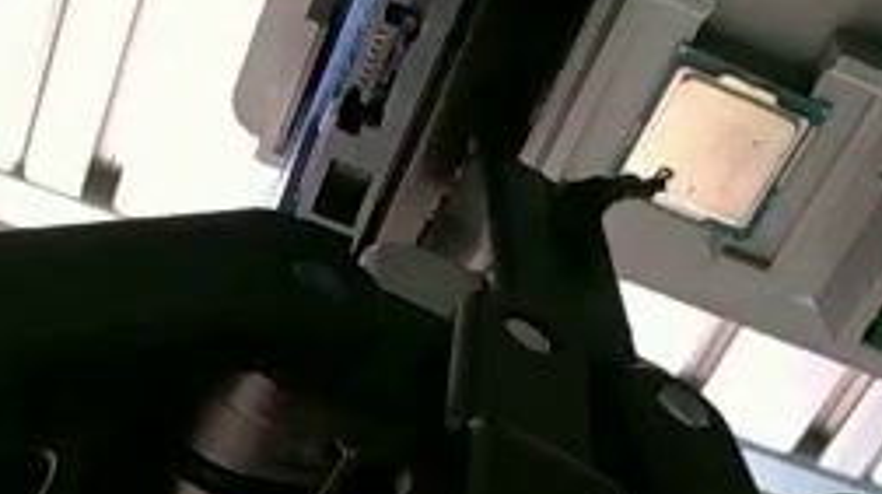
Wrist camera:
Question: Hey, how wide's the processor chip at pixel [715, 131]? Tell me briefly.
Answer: Roughly 3.2 cm.

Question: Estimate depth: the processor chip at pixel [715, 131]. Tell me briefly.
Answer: Close to 30.5 cm.

